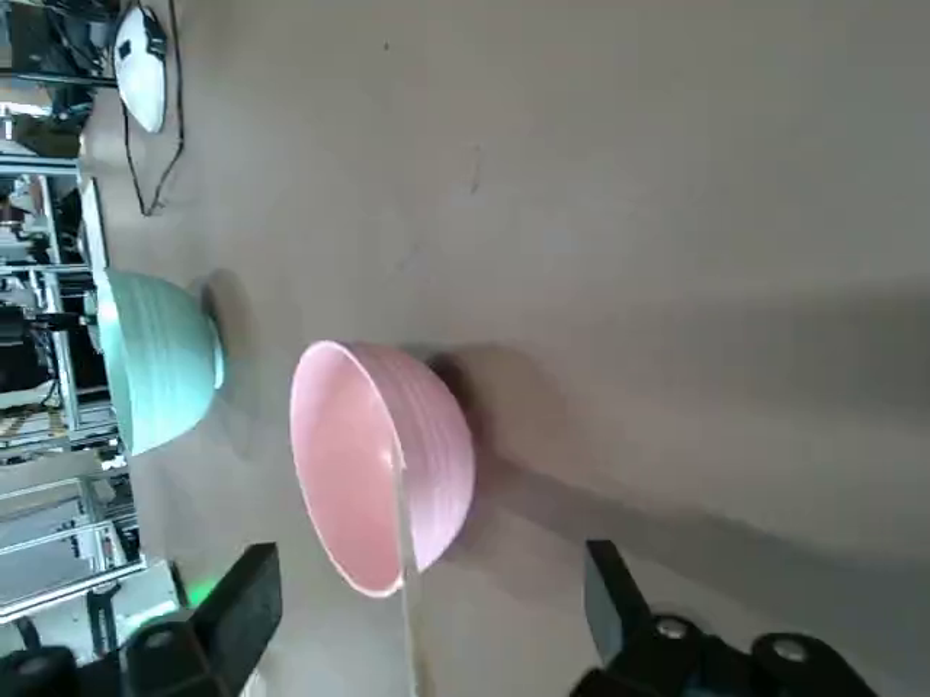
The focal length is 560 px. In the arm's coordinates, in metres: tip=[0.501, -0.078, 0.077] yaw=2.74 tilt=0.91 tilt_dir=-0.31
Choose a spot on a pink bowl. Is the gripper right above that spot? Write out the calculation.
Pink bowl: pixel (404, 431)
Going straight down, the gripper lands at: (621, 472)
Offset right in the image: about -0.060 m
Offset up in the image: about 0.011 m
Image right, in the arm's axes = (cos(yaw), sin(yaw)) = (cos(2.74), sin(2.74)) = (-0.920, 0.391)
Image up, in the arm's axes = (-sin(yaw), cos(yaw)) = (-0.391, -0.920)
Move = offset right * image right + offset up * image up = -0.060 * (-0.920, 0.391) + 0.011 * (-0.391, -0.920) = (0.051, -0.034) m
New position = tip + move = (0.501, -0.078) + (0.051, -0.034) = (0.552, -0.112) m
Distance to move = sqrt(0.051^2 + (-0.034)^2) = 0.061 m
Lined up (within 0.02 m)? 0.061 >= 0.02, so no
